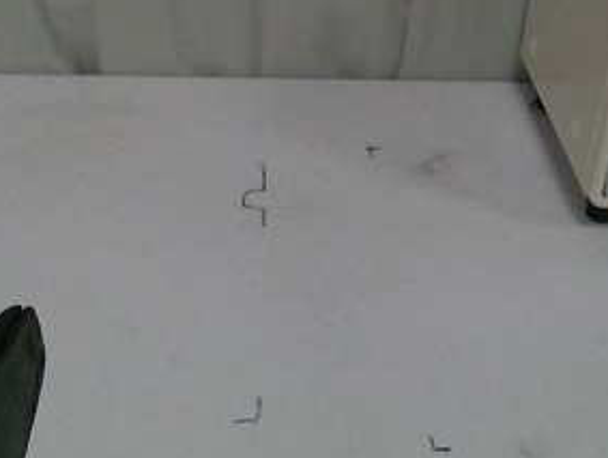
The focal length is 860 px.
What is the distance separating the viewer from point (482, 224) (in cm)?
53.9

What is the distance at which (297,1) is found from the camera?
2.065 feet

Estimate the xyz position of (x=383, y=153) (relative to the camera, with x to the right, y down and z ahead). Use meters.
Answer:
(0.055, -0.053, 0.597)

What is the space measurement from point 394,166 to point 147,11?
22.2 cm

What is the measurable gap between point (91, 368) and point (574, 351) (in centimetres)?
24.8

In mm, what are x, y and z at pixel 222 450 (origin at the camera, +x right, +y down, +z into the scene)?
(-37, 100, 402)

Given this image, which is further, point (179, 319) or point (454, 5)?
point (454, 5)

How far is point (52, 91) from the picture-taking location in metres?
0.658

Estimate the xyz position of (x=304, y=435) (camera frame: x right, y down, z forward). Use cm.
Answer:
(0.0, 9.4, 41.0)

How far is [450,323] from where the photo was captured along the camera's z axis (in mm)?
472

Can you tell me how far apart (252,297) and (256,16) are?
25.1cm

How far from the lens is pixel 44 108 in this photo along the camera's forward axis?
0.637 metres

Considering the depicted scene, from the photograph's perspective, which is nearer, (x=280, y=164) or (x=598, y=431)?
(x=598, y=431)

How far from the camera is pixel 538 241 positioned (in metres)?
0.526

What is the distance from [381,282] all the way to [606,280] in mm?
130

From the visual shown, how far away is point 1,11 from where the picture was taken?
0.630 meters

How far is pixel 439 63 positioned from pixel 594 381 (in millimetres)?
300

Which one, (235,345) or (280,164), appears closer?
(235,345)

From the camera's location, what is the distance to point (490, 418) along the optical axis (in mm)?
420

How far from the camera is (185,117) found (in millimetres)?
632

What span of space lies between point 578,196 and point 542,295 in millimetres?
107
